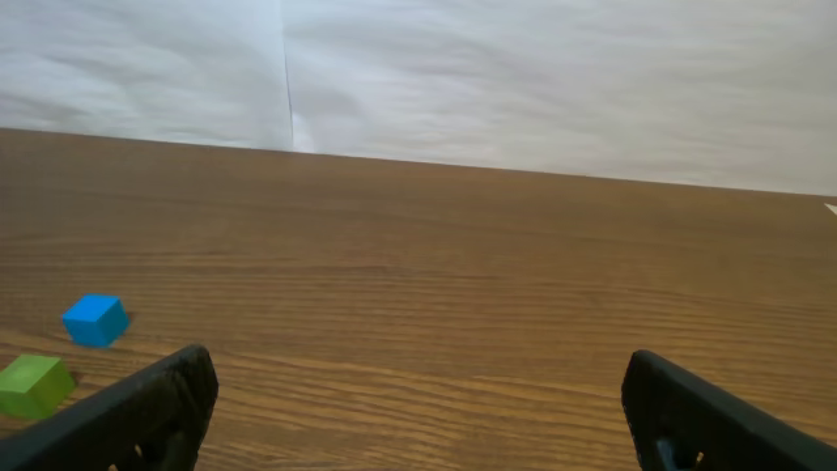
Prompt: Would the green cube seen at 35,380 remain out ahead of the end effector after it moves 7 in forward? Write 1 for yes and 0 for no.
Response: 0

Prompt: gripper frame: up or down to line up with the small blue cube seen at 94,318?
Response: Down.

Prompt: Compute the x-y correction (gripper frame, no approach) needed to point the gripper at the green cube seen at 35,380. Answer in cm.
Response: 23 cm to the left / 12 cm down.

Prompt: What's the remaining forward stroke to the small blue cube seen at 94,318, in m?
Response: 0.17 m.

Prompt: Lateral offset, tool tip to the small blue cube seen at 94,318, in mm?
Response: 235 mm to the left.

